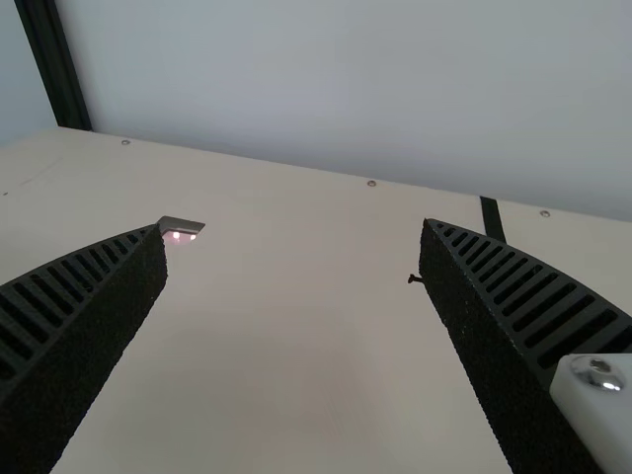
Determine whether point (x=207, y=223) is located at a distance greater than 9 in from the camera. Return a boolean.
true
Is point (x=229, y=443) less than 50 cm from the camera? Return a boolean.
true
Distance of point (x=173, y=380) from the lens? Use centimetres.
32.6 cm
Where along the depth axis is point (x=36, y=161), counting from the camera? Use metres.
0.619 m
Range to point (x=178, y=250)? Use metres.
0.461 m
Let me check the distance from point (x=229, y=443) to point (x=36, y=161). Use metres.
0.580 m
